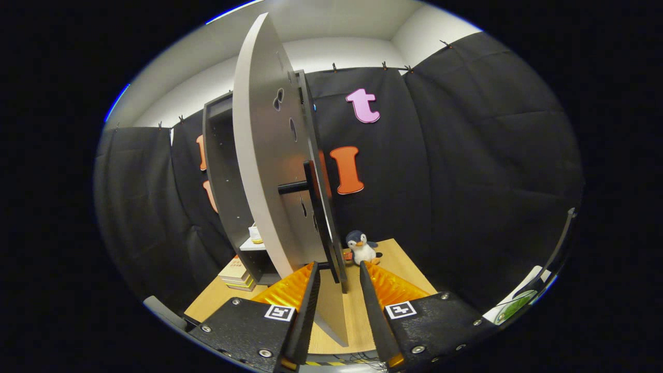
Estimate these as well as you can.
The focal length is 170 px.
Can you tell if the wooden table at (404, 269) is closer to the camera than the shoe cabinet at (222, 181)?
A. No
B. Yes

A

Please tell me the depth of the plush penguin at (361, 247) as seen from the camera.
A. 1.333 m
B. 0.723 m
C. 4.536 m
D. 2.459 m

B

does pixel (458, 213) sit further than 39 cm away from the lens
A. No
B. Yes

B

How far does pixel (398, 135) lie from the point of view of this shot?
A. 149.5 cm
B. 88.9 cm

B

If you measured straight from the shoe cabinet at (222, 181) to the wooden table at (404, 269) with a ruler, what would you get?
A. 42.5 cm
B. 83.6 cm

B

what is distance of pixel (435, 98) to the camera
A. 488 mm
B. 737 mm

B

